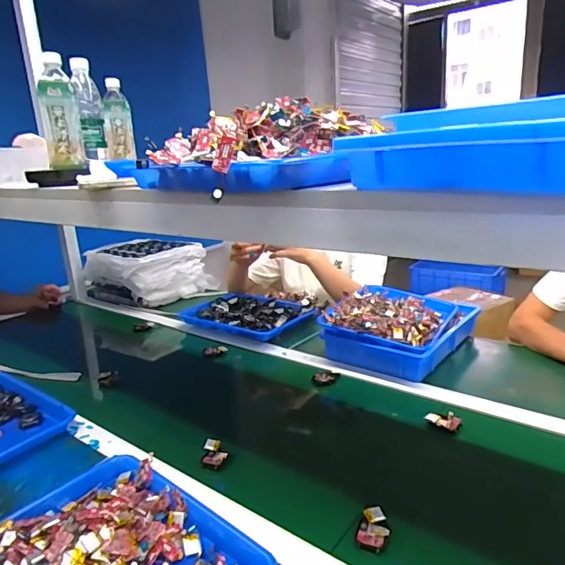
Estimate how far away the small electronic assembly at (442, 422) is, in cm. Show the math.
Opposite edges: (427, 414), (461, 427)
Physical size ≈ 6.0 cm
Apparent size = √((461 − 427)² + (427 − 414)²) = 36 px
Focal length ≈ 460 px
Distance = focal length × physical size / apparent size = 460 × 6.0 / 36 = 76.7 cm
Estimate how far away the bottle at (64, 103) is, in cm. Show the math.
Opposite edges: (47, 51), (70, 168)
Physical size ≈ 19.6 cm
Apparent size = √((70 − 47)² + (168 − 51)²) = 119 px
Distance = focal length × physical size / apparent size = 460 × 19.6 / 119 = 75.8 cm
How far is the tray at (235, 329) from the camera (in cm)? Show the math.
Opposite edges: (177, 316), (317, 309)
Physical size ≈ 37.1 cm
Apparent size = √((317 − 177)² + (316 − 309)²) = 140 px
Distance = focal length × physical size / apparent size = 460 × 37.1 / 140 = 121.9 cm
